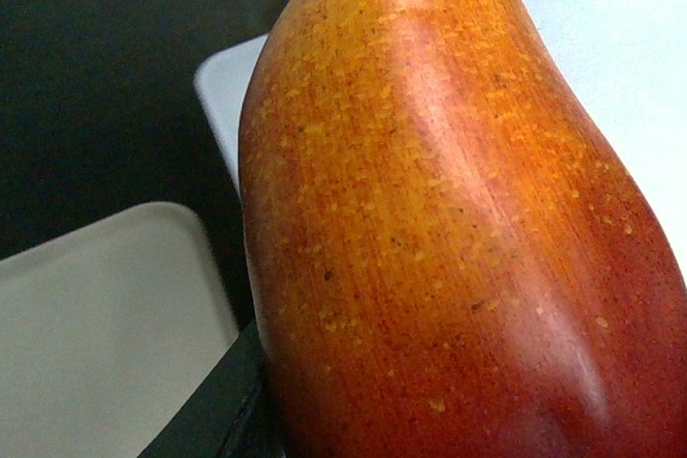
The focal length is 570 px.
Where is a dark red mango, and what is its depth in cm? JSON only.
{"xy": [462, 244], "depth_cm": 6.3}
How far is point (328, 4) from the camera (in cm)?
8.1
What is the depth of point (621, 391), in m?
0.062
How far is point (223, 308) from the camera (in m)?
0.299
